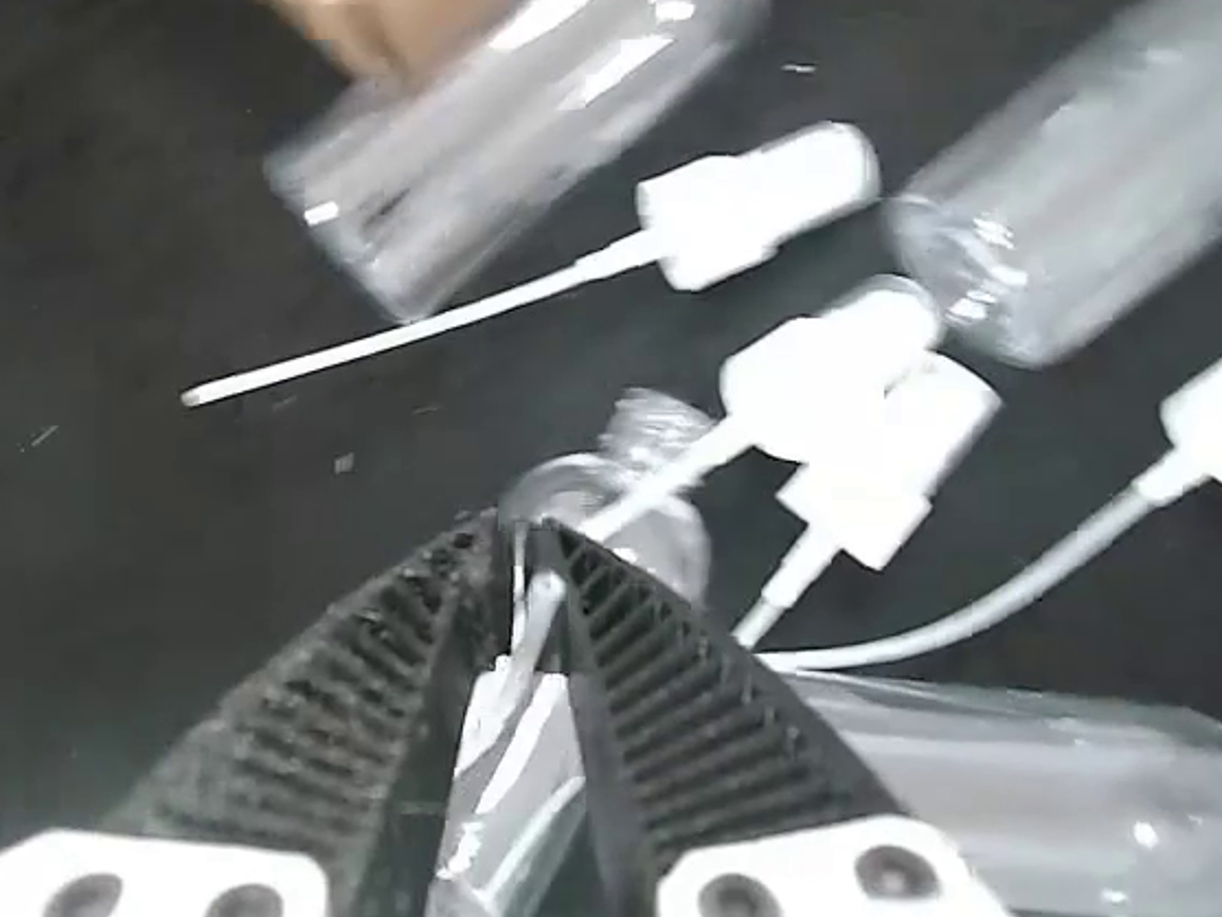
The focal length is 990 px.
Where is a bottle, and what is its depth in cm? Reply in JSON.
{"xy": [1115, 172], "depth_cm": 18.4}
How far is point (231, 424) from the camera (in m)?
0.212
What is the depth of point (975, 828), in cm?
19.3
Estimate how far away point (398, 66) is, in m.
0.193
